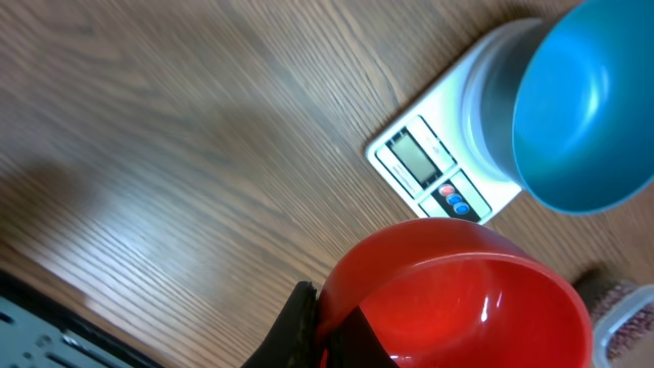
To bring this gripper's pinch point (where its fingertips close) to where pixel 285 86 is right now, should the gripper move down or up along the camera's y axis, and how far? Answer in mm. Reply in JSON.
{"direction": "up", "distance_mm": 120}

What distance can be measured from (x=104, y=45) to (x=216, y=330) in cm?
28.1

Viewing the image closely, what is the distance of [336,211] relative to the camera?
0.336 m

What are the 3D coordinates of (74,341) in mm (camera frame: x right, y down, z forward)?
(-230, 142, 298)

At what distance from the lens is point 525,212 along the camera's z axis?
0.390 meters

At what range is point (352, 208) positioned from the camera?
339 mm

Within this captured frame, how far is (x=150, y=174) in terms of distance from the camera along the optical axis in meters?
0.287

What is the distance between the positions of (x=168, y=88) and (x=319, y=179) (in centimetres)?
15.2

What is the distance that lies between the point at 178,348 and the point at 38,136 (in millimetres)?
235

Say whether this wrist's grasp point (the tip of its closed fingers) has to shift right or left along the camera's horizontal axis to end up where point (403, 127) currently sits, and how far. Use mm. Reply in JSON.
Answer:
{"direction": "right", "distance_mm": 70}

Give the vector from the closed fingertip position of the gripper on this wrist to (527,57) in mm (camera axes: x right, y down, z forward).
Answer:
(139, -122, 132)

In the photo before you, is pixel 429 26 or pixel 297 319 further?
pixel 429 26

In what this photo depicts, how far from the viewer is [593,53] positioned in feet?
0.948

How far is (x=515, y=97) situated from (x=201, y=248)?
0.958ft

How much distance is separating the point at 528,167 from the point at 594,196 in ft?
0.188

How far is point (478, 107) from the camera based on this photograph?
289 mm

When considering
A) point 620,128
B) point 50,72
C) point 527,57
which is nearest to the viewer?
point 527,57

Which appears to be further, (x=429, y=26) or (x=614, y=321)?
(x=614, y=321)

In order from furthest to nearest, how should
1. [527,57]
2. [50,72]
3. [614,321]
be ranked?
[614,321] > [50,72] > [527,57]

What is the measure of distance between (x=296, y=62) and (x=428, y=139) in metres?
0.139

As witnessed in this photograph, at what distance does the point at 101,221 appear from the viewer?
0.289m

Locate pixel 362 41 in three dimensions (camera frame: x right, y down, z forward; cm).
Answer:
(3.0, -12.7, 29.4)

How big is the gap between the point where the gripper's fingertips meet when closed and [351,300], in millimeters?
24

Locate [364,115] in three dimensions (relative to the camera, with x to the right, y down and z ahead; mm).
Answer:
(34, -66, 314)

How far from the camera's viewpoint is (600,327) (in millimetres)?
375

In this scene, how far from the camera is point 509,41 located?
10.92 inches

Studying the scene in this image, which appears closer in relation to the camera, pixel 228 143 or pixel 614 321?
pixel 228 143
